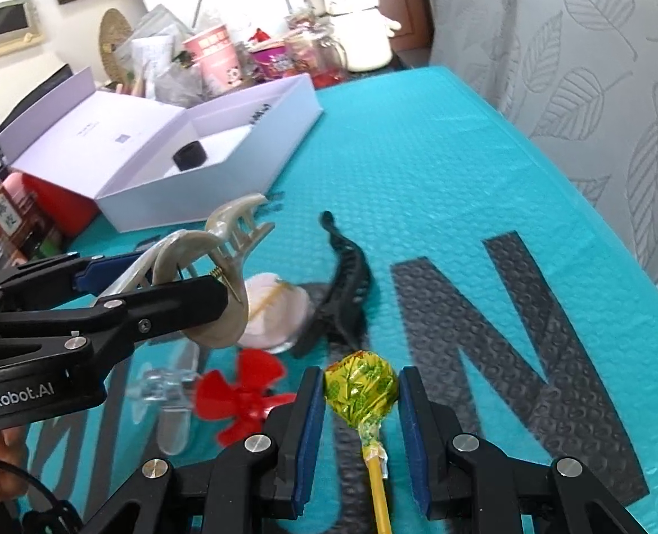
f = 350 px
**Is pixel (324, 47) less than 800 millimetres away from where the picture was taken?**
Yes.

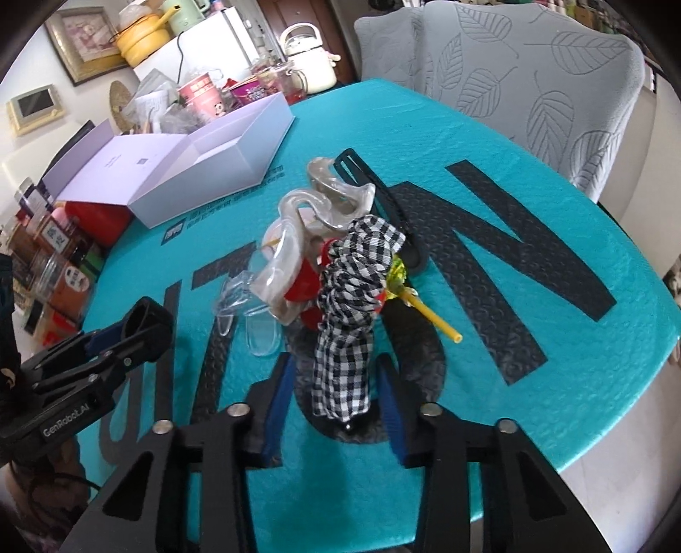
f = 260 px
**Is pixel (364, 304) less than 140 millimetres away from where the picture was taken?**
Yes.

